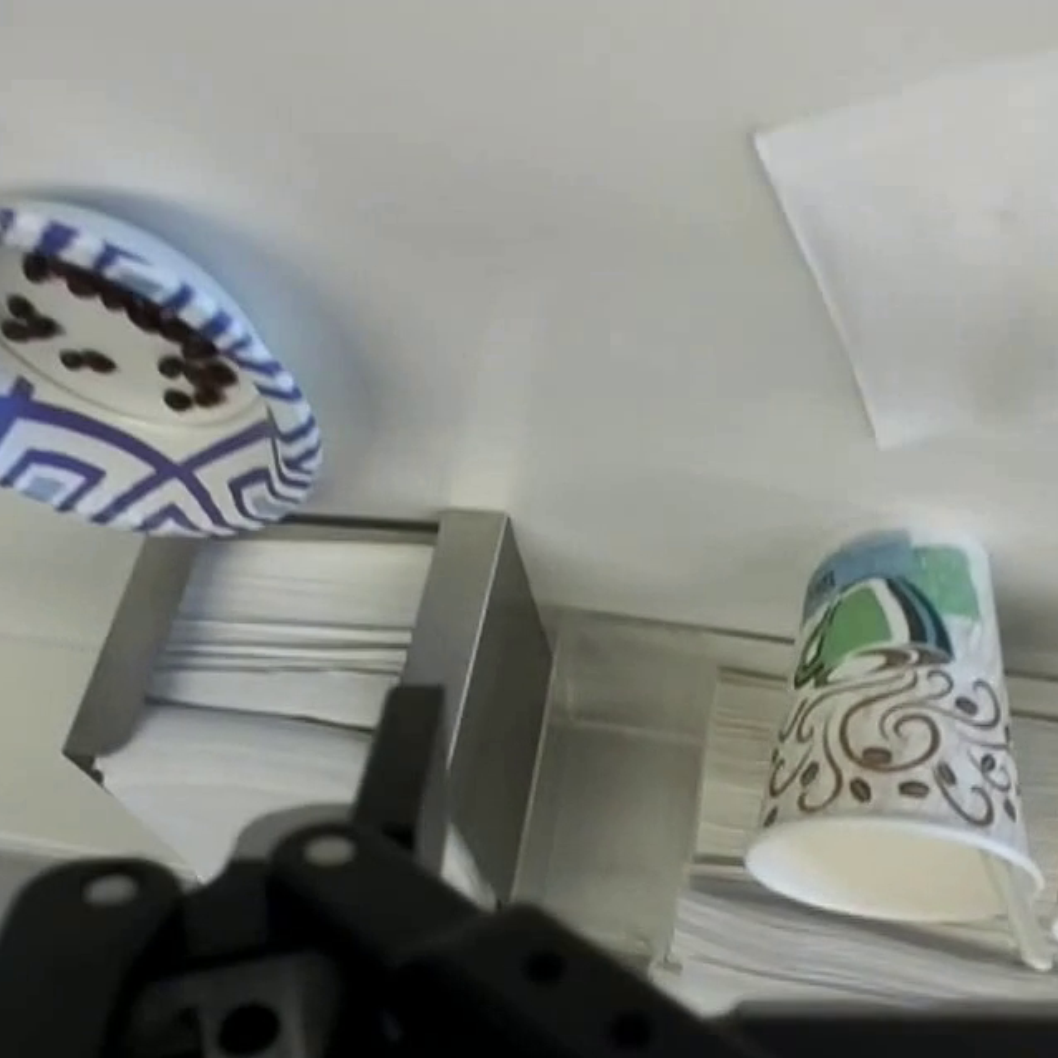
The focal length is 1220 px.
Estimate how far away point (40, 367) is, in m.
0.402
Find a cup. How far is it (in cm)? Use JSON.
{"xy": [888, 843], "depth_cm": 37.2}
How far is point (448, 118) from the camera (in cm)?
29.0
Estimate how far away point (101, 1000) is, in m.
0.093
